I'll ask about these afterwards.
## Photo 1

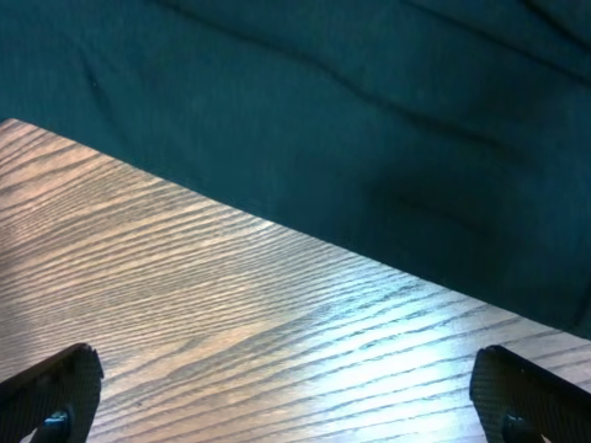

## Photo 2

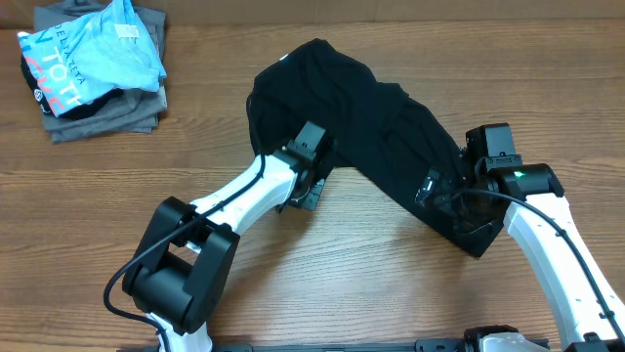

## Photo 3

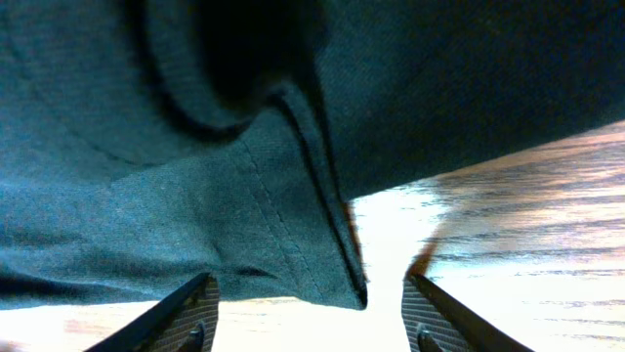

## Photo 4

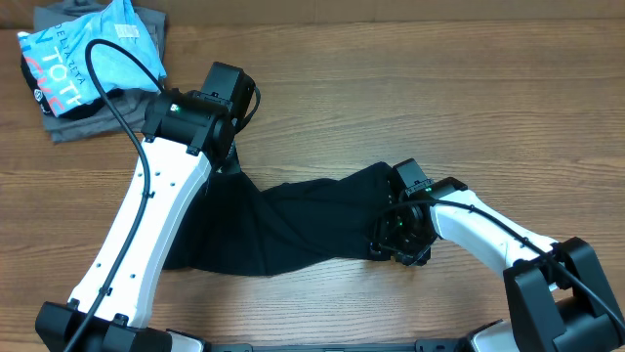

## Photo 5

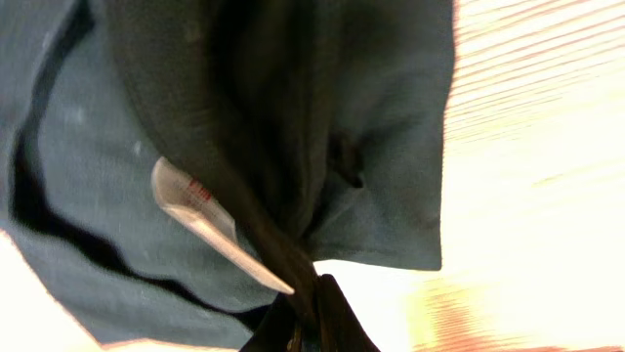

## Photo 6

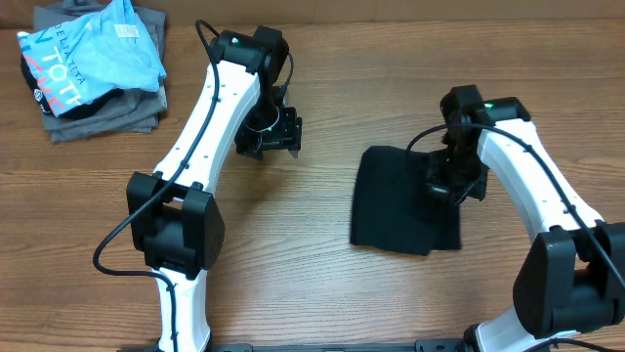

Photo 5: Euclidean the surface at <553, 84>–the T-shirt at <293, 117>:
12cm
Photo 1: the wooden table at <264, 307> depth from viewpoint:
22cm
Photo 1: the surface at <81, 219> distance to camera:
23cm
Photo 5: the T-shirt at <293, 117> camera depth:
15cm
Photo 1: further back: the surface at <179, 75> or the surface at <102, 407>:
The surface at <102, 407>
